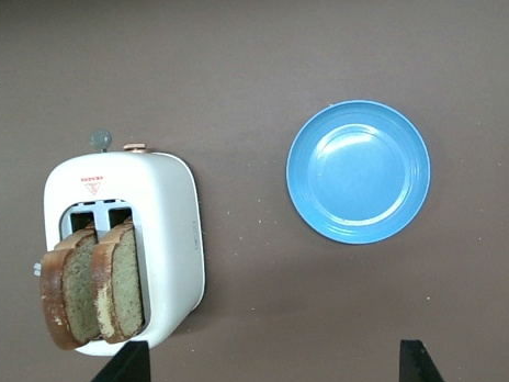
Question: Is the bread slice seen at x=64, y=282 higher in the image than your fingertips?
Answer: yes

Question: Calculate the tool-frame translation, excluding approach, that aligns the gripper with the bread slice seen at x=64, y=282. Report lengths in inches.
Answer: left 8.2 inches / down 1.7 inches

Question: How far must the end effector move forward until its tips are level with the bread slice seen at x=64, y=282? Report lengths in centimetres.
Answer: roughly 21.7 centimetres

